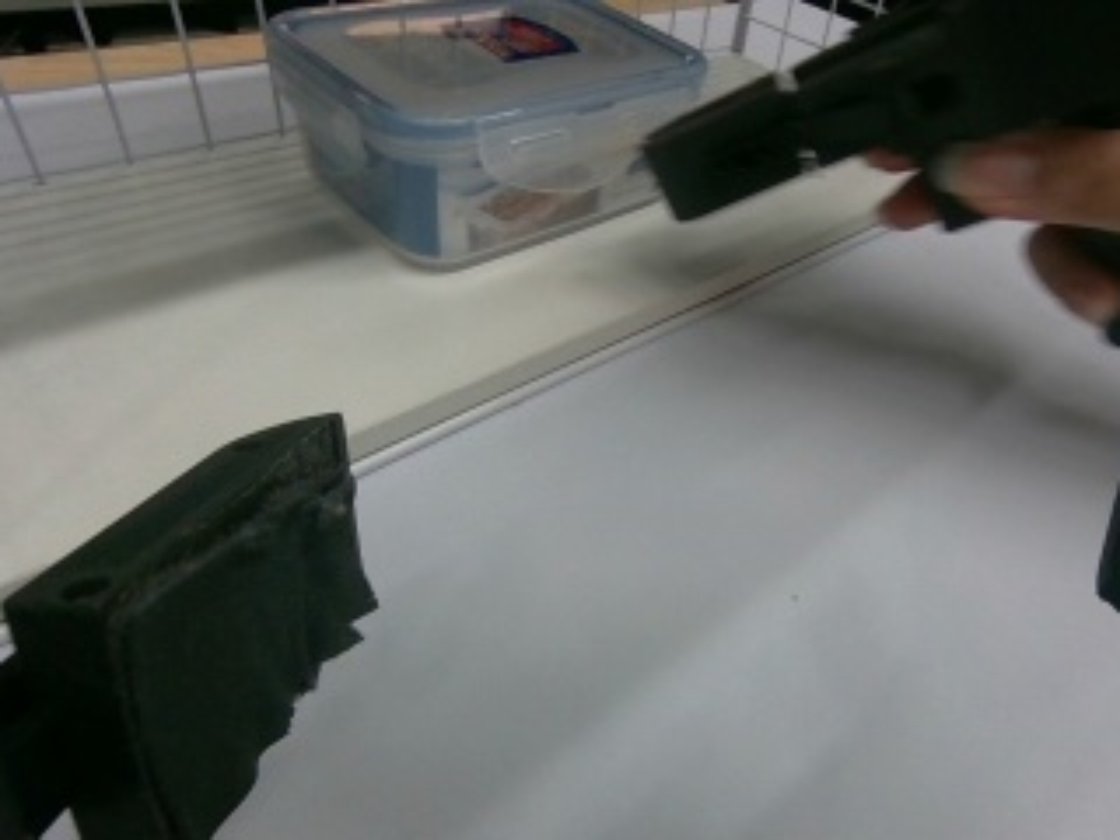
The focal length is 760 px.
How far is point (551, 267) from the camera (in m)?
0.251
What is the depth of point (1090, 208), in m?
0.177
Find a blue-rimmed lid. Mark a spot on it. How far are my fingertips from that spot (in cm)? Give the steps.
Where the fingertips would meet: at (722, 471), depth ≈ 11.4 cm
Blue-rimmed lid: at (453, 61), depth ≈ 22.9 cm
Forward = object depth - fingertip depth = 22.9 - 11.4 = 11.5 cm
Right of the fingertips ≈ -7.2 cm
Down from the fingertips ≈ -11.7 cm
Distance = √(forward² + right² + down²) = √(11.5² + (-7.2)² + (-11.7)²) = 17.9 cm
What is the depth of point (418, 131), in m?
0.204
